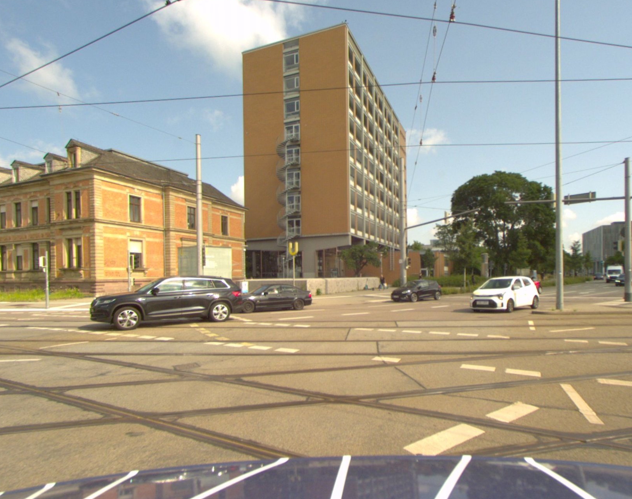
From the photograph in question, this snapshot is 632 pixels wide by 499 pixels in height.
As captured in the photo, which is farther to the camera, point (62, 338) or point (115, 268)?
point (115, 268)

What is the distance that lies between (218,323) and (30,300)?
76.5 ft

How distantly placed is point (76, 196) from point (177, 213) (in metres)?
8.34

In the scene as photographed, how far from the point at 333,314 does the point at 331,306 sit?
20.3ft

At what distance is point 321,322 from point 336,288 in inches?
780

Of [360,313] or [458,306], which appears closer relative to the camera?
[360,313]

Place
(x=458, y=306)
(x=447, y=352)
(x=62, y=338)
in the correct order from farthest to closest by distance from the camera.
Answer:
(x=458, y=306), (x=62, y=338), (x=447, y=352)

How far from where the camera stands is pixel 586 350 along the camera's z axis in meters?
6.76

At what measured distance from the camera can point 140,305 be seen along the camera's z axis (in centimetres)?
1109

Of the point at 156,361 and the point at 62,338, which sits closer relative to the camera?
the point at 156,361

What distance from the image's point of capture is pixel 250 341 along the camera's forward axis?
915 cm

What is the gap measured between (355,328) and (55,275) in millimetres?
33174

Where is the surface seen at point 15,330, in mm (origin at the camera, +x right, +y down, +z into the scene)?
(-10044, 2791, 12789)

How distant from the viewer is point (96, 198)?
3191 cm

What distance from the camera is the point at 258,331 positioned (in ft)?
36.2

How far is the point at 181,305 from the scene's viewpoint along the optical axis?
38.5 feet

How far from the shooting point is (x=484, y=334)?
29.0ft

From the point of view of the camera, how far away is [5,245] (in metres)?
38.5

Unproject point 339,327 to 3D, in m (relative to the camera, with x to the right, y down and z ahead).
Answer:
(0.80, 2.48, 11.13)

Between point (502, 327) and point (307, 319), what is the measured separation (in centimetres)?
721

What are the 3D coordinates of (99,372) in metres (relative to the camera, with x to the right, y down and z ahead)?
(-3.86, 2.25, 6.64)

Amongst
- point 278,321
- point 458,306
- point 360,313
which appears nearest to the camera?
point 278,321

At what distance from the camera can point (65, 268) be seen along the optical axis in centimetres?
3318
